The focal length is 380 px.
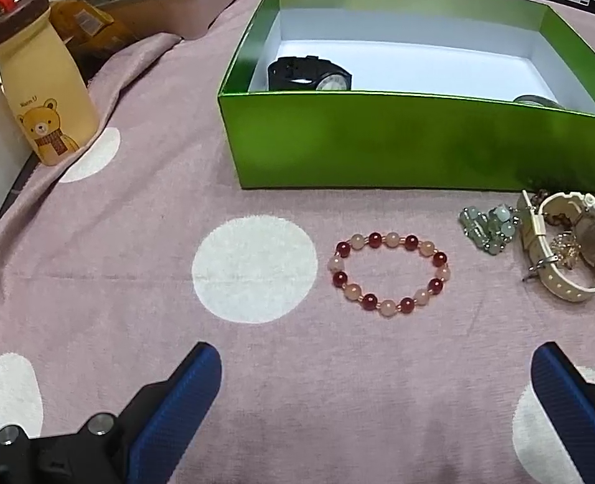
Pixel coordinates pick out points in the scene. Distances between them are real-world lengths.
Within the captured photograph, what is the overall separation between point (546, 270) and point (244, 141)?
0.186 meters

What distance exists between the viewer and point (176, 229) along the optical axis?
233 mm

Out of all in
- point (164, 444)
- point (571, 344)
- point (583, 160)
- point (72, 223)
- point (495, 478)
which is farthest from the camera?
point (72, 223)

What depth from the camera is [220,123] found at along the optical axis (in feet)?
0.939

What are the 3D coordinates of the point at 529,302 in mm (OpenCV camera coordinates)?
(128, 35, 184)

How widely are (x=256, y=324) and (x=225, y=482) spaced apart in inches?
3.25

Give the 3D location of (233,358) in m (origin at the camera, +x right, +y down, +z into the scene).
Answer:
(-0.034, 0.058, 0.185)

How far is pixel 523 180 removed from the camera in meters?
0.215

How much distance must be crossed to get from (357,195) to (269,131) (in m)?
0.070

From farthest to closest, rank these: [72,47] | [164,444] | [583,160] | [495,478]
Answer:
[72,47] → [583,160] → [495,478] → [164,444]

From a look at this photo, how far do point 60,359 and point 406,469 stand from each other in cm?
19.8

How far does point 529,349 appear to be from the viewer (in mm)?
169

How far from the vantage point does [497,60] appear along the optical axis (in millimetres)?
322

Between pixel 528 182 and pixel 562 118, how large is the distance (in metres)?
0.056

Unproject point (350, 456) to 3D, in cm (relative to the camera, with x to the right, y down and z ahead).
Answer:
(2.0, 9.7, 15.4)

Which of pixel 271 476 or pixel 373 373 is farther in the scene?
pixel 373 373

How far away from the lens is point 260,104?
18.8 cm

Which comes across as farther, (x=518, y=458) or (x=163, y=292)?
(x=163, y=292)

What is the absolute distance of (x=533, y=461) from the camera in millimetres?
136

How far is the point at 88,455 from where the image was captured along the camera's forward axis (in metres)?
0.062

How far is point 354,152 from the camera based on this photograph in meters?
0.212

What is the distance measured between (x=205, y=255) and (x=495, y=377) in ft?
0.564

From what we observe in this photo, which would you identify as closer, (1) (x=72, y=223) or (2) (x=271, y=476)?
(2) (x=271, y=476)
